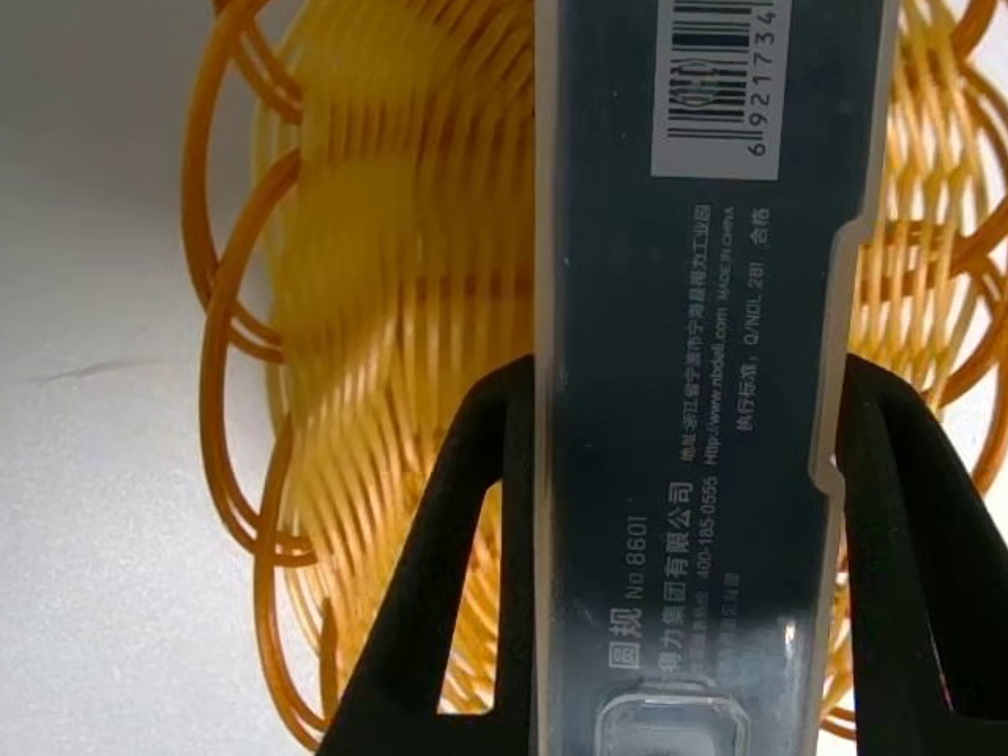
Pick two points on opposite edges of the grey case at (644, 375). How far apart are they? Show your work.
Physical span ≈ 3.2 cm
Edges: (537, 374), (843, 378)
Apparent span = sqrt((843 - 537)^2 + (378 - 374)^2) = 306 px
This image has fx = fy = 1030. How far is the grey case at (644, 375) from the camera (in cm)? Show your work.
Depth = focal length * physical span / apparent span = 1030 * 3.2 / 306 = 10.8 cm
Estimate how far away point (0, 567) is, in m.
0.190
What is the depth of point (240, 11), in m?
0.123
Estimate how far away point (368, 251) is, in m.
0.157
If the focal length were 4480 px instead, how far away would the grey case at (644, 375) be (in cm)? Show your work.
Depth = focal length * physical span / apparent span = 4480 * 3.2 / 306 = 46.8 cm
